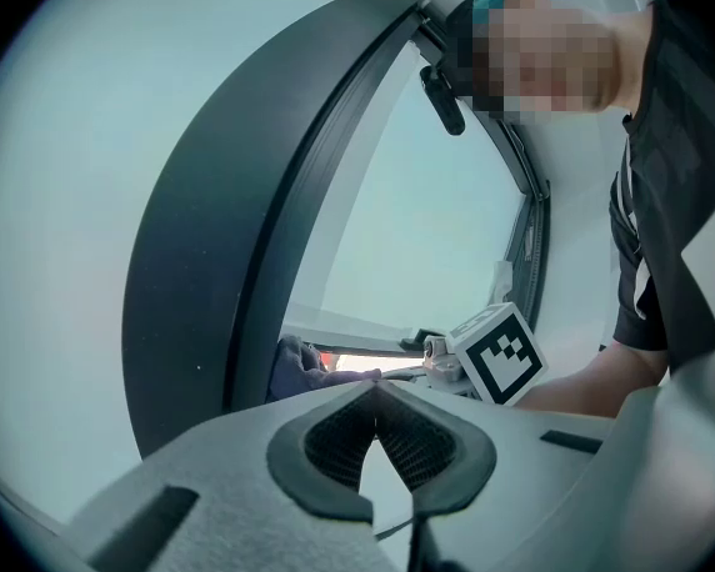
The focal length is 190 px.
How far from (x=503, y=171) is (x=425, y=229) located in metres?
0.49

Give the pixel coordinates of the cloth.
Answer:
(301, 365)

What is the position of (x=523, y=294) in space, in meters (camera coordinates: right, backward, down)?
(0.651, -0.592, 0.029)

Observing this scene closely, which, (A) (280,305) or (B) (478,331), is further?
(A) (280,305)

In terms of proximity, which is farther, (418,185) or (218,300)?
(418,185)

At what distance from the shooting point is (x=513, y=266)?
641mm

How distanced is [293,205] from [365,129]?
30.1cm

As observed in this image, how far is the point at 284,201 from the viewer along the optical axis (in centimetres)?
13.7

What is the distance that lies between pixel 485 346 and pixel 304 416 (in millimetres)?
123

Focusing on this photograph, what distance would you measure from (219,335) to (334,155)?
0.568 feet

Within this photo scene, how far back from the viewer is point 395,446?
81 millimetres

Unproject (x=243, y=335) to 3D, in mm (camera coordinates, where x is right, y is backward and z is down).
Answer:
(-89, -134, 38)

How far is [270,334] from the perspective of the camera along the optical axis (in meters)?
0.15

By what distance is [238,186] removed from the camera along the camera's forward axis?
100 mm

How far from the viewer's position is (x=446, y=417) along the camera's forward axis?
6.1 cm

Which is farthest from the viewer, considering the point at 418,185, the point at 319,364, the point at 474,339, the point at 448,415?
the point at 418,185

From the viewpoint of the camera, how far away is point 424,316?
1.710 feet

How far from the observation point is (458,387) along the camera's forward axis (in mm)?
118
